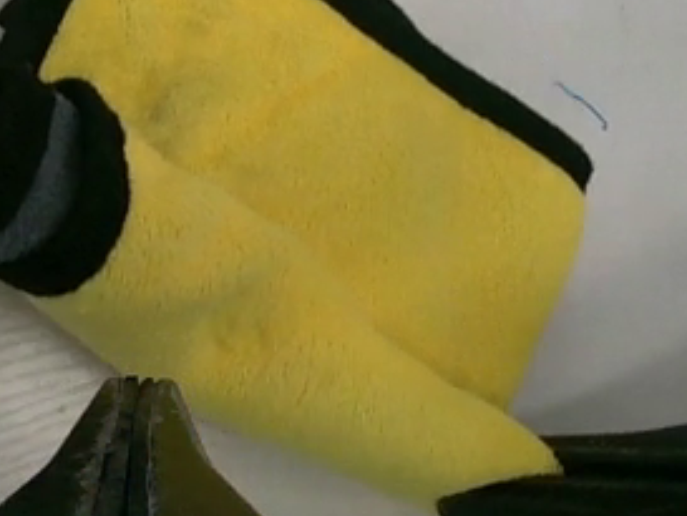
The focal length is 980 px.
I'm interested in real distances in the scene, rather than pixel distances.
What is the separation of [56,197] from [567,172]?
0.504 feet

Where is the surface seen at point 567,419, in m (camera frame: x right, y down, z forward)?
(0.060, 0.044, 0.282)

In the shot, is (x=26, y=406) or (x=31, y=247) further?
(x=26, y=406)

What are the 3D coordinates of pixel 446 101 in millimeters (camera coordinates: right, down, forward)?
(24, -38, 244)

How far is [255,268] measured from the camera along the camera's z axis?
183 mm

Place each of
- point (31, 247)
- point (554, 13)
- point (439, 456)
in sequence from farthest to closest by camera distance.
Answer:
point (554, 13)
point (439, 456)
point (31, 247)

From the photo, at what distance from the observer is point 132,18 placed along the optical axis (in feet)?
0.634

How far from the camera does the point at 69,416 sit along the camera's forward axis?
0.196 meters

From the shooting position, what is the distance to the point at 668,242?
0.306m

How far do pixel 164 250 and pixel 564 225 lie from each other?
0.128 metres

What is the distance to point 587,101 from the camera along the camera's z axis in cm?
28.5

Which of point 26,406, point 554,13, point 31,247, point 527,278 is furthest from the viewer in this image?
point 554,13

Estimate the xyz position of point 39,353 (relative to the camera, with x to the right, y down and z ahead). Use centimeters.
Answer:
(-6.2, 1.9, 19.3)

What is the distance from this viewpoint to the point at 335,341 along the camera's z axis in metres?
0.197

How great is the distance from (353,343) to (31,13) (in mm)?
91

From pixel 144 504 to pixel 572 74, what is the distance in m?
0.218

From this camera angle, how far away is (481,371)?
0.816ft

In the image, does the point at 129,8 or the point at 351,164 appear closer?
the point at 129,8

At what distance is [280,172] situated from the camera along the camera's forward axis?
21.5 cm

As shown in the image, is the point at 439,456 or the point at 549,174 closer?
the point at 439,456

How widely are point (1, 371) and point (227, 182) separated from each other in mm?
61

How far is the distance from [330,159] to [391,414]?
0.058 meters

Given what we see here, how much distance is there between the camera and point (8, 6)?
0.184 meters
